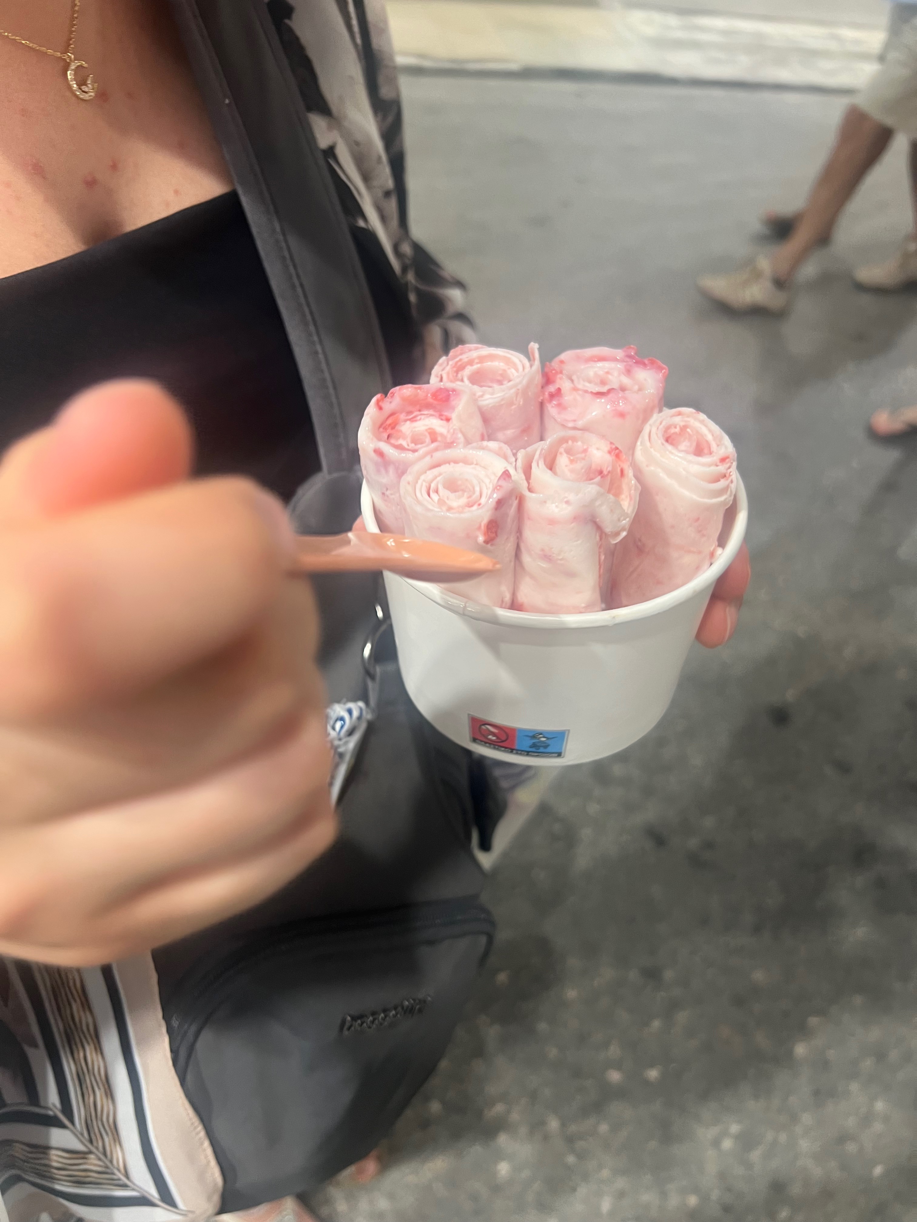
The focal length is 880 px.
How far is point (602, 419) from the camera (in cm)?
26.4
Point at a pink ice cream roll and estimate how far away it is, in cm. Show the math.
Location: (675, 505)
Opposite edges: (646, 600), (702, 412)
Apparent size = √((702 - 646)² + (600 - 412)²) = 196 px
Actual size ≈ 5.7 cm
Depth = focal length · actual size / apparent size = 880 · 5.7 / 196 = 25.6 cm
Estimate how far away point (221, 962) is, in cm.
25.6
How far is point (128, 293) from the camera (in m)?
0.280
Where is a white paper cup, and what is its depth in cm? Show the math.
Location: (549, 662)
Opposite edges: (406, 681), (689, 648)
Apparent size = √((689 - 406)² + (681 - 648)²) = 285 px
Actual size ≈ 8.8 cm
Depth = focal length · actual size / apparent size = 880 · 8.8 / 285 = 27.2 cm
